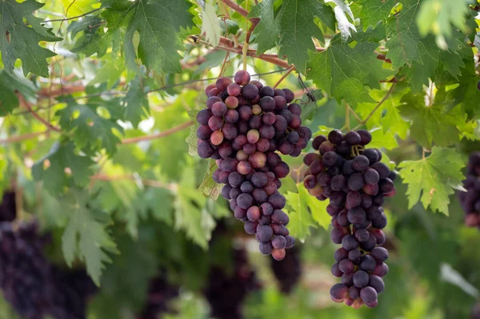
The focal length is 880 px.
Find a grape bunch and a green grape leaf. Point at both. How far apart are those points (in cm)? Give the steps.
Grape bunch: pixel (253, 153), depth ≈ 107.1 cm
Green grape leaf: pixel (86, 240), depth ≈ 151.6 cm
Difference across the image ≈ 31.8 cm
Depth difference = 151.6 - 107.1 = 44.5 cm
Straight-line distance = √(difference across the image² + depth difference²) = √(31.8² + 44.5²) = 54.7 cm
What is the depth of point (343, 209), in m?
1.166
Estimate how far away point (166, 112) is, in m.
1.745
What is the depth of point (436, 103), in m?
1.239
